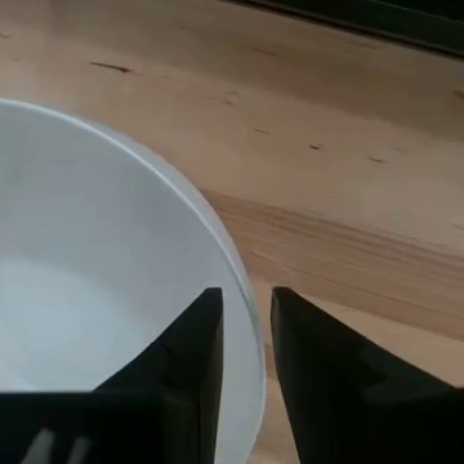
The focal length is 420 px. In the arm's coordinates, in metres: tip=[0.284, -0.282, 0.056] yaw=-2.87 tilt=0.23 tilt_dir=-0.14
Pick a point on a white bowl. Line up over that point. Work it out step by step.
White bowl: pixel (10, 245)
Where the gripper would land: (272, 237)
Error right in the image ≈ -0.117 m
Error up in the image ≈ -0.009 m
Image right, in the arm's axes = (cos(yaw), sin(yaw)) = (cos(-2.87), sin(-2.87)) = (-0.963, -0.268)
Image up, in the arm's axes = (-sin(yaw), cos(yaw)) = (0.268, -0.963)
Move = error right × image right + error up × image up = -0.117 × (-0.963, -0.268) + (-0.009) × (0.268, -0.963) = (0.110, 0.040) m
Target = tip + move = (0.284, -0.282) + (0.110, 0.040) = (0.394, -0.242) m
Length of the move = √(0.110² + 0.040²) = 0.117 m
Lined up to begin with (within 0.02 m)? 0.117 ≥ 0.02, so no
